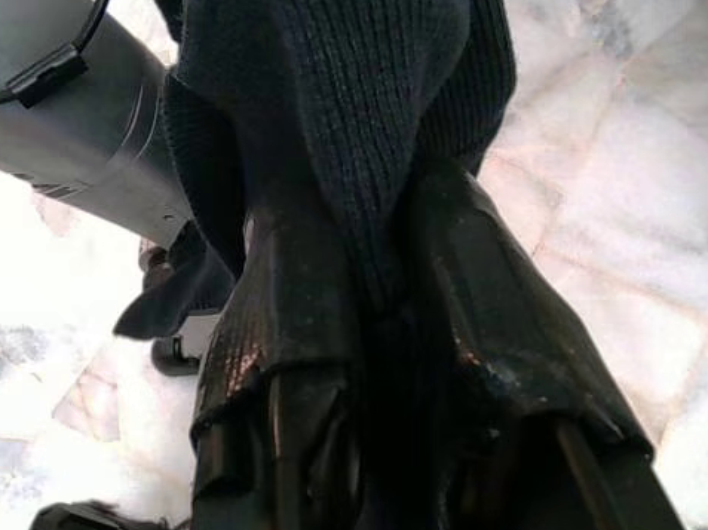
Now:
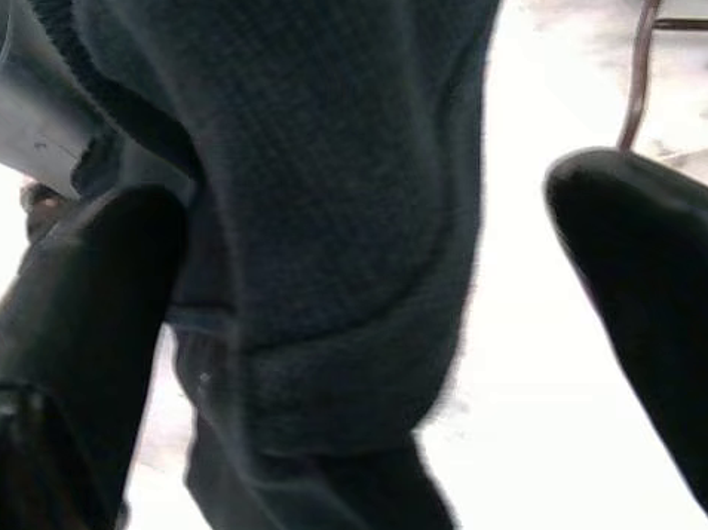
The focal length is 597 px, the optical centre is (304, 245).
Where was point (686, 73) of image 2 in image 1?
out of view
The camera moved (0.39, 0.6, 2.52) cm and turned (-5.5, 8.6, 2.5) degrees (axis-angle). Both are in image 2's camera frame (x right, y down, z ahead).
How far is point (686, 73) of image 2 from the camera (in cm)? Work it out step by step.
In image 1: out of view, so can't triangulate
Estimated depth ≈ 90.7 cm
